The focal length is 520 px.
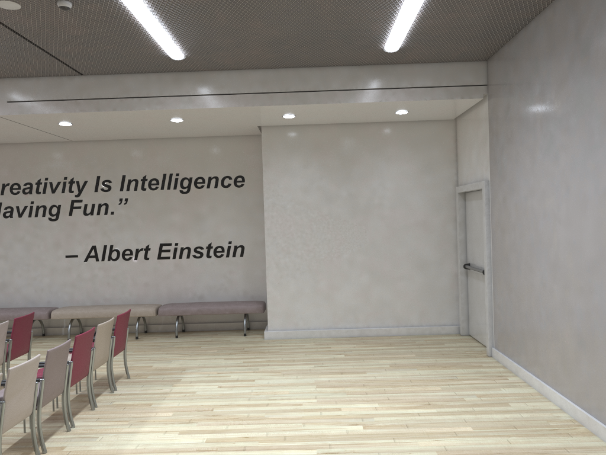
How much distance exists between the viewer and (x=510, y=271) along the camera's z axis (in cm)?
646

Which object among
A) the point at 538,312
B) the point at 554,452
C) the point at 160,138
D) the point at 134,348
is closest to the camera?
the point at 554,452

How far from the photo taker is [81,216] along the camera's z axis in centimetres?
956

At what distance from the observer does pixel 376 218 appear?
28.3 ft

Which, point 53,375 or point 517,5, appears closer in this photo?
point 53,375

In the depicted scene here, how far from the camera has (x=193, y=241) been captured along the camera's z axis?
9.53 metres

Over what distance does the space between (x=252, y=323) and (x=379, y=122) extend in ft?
13.7

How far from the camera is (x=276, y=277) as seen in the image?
868 cm

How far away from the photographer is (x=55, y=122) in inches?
306

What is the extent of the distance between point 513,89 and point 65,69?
5.63 meters

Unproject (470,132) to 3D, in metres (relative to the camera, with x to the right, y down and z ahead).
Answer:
(2.51, -1.43, 7.85)

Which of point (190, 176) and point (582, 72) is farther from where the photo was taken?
point (190, 176)

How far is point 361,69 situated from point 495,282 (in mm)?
3369

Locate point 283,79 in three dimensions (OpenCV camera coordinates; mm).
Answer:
(-268, -2010, 7091)

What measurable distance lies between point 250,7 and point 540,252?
153 inches

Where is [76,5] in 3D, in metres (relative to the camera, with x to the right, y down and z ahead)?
(-2.10, -2.06, 4.86)

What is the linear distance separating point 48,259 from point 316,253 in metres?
4.96

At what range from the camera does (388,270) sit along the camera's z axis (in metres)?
8.65

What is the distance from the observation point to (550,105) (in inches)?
207

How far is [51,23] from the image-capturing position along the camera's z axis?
528cm

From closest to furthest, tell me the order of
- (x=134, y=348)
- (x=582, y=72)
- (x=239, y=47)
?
(x=582, y=72), (x=239, y=47), (x=134, y=348)

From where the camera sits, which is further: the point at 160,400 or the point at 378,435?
the point at 160,400

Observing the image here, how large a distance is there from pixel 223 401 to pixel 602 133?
14.8 ft
